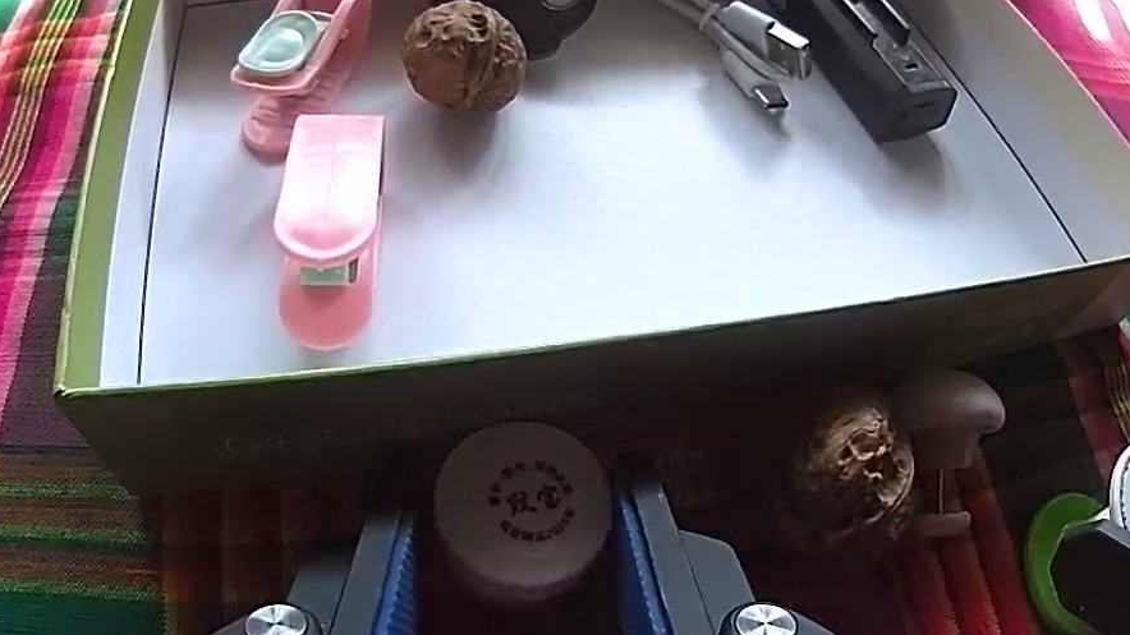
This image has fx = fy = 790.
Query: How wide should I open the fingers to get around the walnut @ (462, 54), in inches?
Result: 1.1 in
Query: closer to camera: the glossy pink plastic clip @ (326, 221) or the walnut @ (462, 54)?
Result: the glossy pink plastic clip
Query: Tell me the distance between the glossy pink plastic clip @ (326, 221) and the walnut @ (462, 54). I need it in inches.
Result: 2.2 in
Query: Not the length, the width: how wide is the glossy pink plastic clip @ (326, 221), in inches?
Result: 0.7 in
